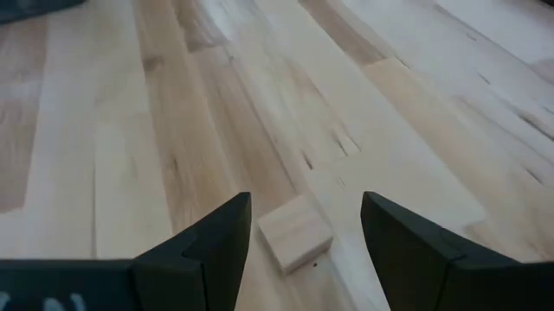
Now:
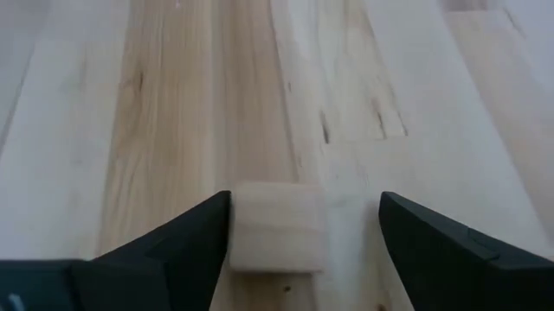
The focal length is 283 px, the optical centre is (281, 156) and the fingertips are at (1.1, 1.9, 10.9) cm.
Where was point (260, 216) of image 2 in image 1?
[281, 228]
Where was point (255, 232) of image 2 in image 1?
[283, 239]
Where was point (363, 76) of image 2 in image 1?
[321, 120]
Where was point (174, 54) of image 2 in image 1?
[192, 140]
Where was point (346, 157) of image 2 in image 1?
[327, 175]
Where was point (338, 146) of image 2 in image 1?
[320, 169]
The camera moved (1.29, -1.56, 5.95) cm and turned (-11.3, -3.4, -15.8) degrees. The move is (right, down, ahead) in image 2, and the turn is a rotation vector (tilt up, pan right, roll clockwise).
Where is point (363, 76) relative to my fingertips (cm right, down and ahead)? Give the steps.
Same point in image 1: (321, 120)
Lens distortion: small
With the camera's turn undone = (321, 120) rotated by (11.3, 3.4, 15.8) degrees = (357, 77)
Disparity in x = 357 - 363 = -6 px, too small to triangulate
Depth: about 14.4 cm
Right of the camera = (x - centre x) * depth / focal length = (363 - 281) * 14.4 / 283 = 4.2 cm
Down from the camera = (y - centre y) * depth / focal length = (76 - 156) * 14.4 / 283 = -4.1 cm
From the fingertips = (right, down, depth) - fingertips = (4.2, -4.1, 14.4) - (1.1, 1.9, 10.9) = (3.1, -6.0, 3.5) cm
Between the fingers? no
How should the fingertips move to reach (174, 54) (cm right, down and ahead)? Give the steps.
Same point in image 1: (192, 140)
Lens distortion: small
With the camera's turn undone = (192, 140) rotated by (11.3, 3.4, 15.8) degrees = (223, 62)
Disparity in x = 223 - 174 = 49 px
Pixels from centre = 223 - 281 = -58 px
Depth = (focal length * move right - pixels from centre * move ahead) / disparity = (283 * 1.29 - (-58) * 5.95) / 49 = (365.07 - (-345.1)) / 49 = 710.17 / 49 = 14.5 cm
Right of the camera = (x - centre x) * depth / focal length = (174 - 281) * 14.5 / 283 = -5.5 cm
Down from the camera = (y - centre y) * depth / focal length = (54 - 156) * 14.5 / 283 = -5.2 cm
From the fingertips = (right, down, depth) - fingertips = (-5.5, -5.2, 14.5) - (1.1, 1.9, 10.9) = (-6.6, -7.1, 3.6) cm
Between the fingers? no
